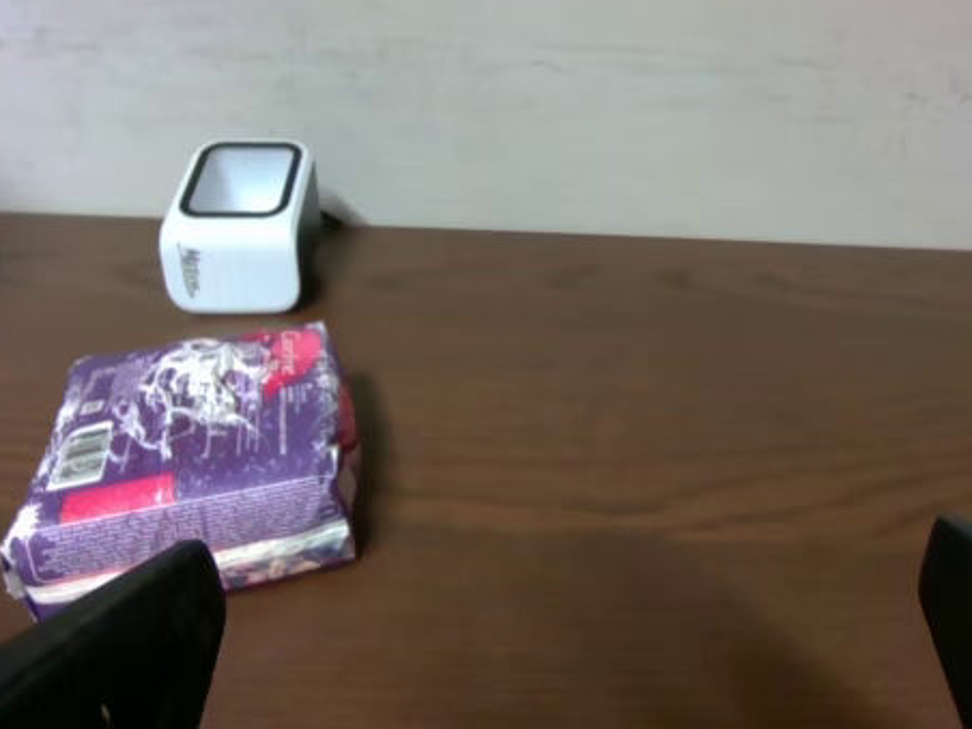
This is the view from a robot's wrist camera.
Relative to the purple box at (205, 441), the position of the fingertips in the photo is lower.
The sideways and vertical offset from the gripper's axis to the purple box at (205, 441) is 140 millimeters to the left and 80 millimeters down.
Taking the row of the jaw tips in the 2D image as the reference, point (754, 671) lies below it.
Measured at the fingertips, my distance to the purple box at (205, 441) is 228 millimeters.
